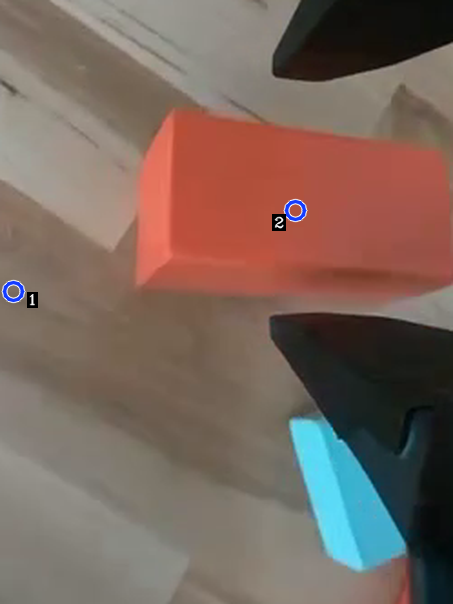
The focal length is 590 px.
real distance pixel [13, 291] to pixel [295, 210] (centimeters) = 6.1
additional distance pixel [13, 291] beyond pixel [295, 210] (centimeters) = 2.0
